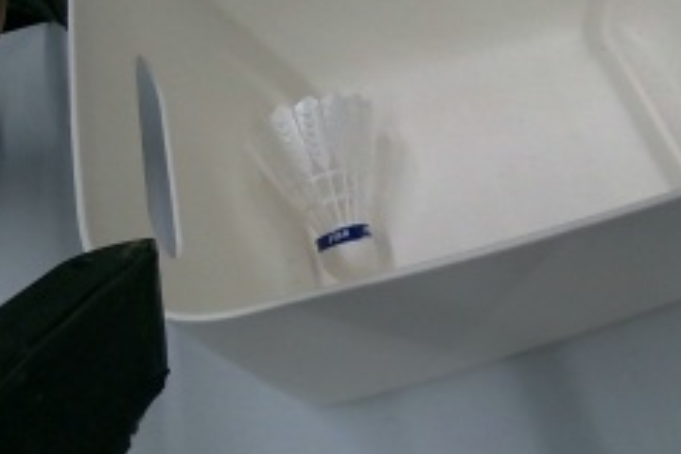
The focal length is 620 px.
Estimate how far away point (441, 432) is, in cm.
26.3
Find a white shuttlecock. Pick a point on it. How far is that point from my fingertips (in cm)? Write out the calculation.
Where the fingertips would meet: at (450, 248), depth ≈ 11.2 cm
White shuttlecock: at (313, 143), depth ≈ 29.7 cm
Ahead = object depth − fingertip depth = 29.7 − 11.2 = 18.5 cm
Right of the fingertips ≈ -5.1 cm
Down from the fingertips ≈ -4.0 cm
Total distance = √(ahead² + right² + down²) = √(18.5² + (-5.1)² + (-4.0)²) = 19.6 cm
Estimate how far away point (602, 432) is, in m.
0.258
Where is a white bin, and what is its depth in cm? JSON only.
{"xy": [639, 117], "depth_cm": 31.7}
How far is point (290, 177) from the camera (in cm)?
30.2
